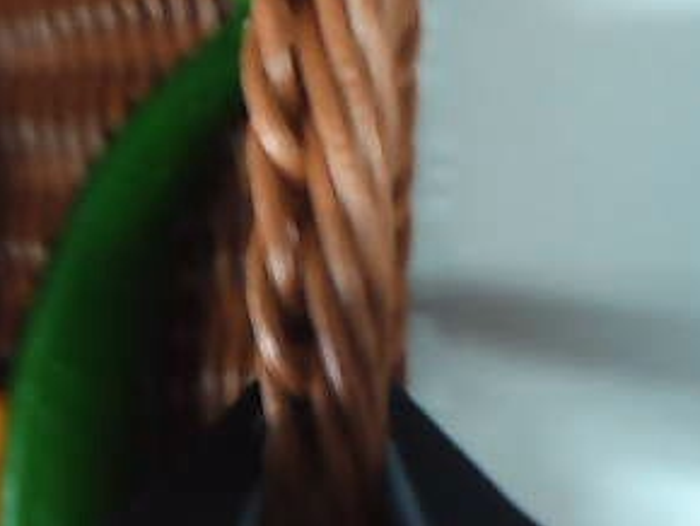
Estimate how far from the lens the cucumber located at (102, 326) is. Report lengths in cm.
Somewhere near 16.0 centimetres.
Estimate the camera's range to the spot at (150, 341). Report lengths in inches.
Estimated at 6.6 inches.
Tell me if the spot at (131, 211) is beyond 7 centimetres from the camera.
yes
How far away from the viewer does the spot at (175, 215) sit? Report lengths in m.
I'd say 0.172 metres.
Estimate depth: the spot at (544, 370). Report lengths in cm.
About 18.1 centimetres.
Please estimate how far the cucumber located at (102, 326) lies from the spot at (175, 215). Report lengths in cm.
Approximately 2.2 centimetres.
